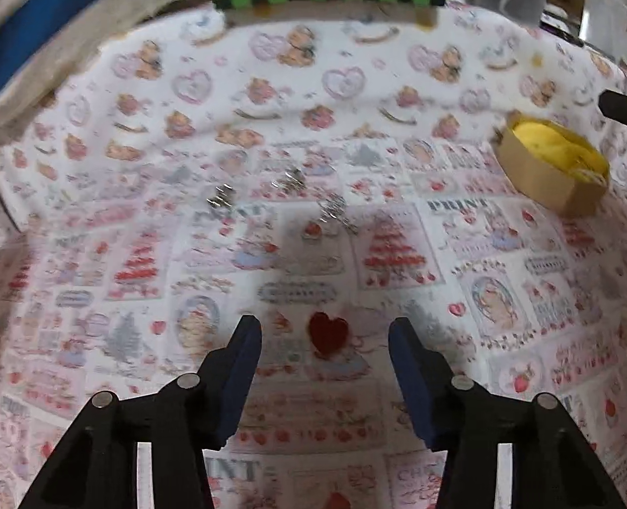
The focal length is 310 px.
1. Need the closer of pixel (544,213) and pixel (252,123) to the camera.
pixel (544,213)
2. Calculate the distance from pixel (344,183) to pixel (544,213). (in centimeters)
17.8 centimeters
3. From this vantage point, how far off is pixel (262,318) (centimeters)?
16.1 centimeters
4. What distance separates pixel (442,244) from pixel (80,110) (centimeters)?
34.6 centimeters
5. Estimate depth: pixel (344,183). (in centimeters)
23.4 centimeters
